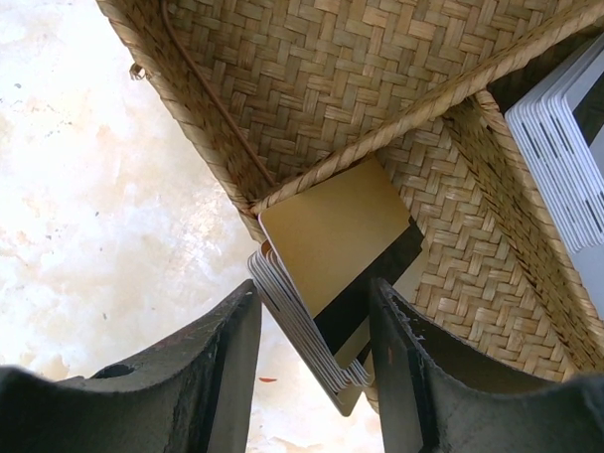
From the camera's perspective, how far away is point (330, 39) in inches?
7.15

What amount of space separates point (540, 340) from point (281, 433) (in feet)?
0.472

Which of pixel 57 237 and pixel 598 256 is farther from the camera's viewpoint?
pixel 57 237

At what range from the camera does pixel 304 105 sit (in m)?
0.189

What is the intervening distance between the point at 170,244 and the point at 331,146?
0.303ft

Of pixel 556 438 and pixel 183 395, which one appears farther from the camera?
pixel 183 395

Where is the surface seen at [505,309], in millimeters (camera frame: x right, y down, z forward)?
(98, 40, 200)

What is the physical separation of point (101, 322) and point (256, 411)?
0.308 feet

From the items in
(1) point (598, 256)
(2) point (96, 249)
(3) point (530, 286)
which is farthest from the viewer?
(2) point (96, 249)

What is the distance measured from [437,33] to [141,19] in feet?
0.380

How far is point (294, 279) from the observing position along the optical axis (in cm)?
12.8

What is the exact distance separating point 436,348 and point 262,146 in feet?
0.434

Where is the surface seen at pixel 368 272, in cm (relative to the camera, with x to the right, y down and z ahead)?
(2.4, 1.7, 15.3)

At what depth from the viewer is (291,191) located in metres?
0.137

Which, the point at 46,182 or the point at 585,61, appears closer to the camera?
the point at 585,61

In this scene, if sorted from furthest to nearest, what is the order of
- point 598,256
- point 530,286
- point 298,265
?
point 530,286
point 598,256
point 298,265

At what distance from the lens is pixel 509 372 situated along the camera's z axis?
72 mm

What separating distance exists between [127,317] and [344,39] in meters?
0.171

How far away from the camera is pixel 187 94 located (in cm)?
15.7

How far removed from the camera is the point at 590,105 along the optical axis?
0.129 m

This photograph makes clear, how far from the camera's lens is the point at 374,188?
0.175 metres

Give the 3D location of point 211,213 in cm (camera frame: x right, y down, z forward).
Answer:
(-4.3, -0.6, 20.9)

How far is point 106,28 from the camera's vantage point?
194 mm
